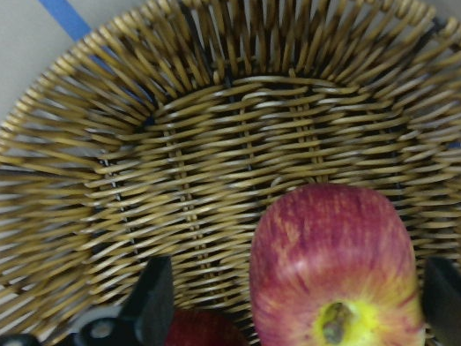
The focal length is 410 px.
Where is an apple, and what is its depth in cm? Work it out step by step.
Pixel: (335, 282)
Endpoints: (249, 264), (414, 264)
Size in the image = 414 - 249 = 165 px
True size ≈ 5.4 cm
Distance from the camera = focal length * true size / size in the image = 410 * 5.4 / 165 = 13.4 cm
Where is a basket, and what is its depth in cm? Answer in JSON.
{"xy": [229, 94], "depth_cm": 18.0}
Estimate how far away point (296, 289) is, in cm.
12.5
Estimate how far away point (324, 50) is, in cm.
17.3
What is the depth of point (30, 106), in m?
0.152
